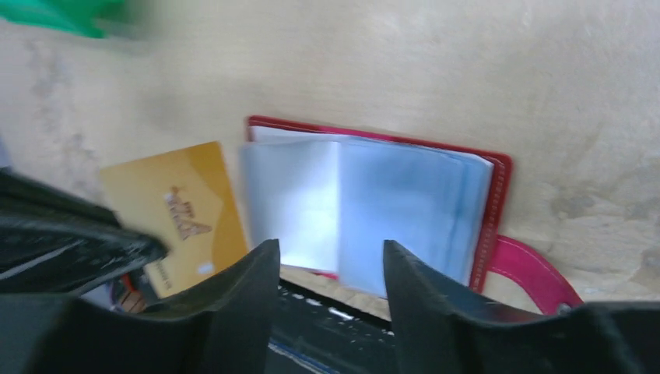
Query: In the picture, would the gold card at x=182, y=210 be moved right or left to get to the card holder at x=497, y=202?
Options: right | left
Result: right
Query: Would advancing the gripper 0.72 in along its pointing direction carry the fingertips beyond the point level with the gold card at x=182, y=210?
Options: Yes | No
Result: No
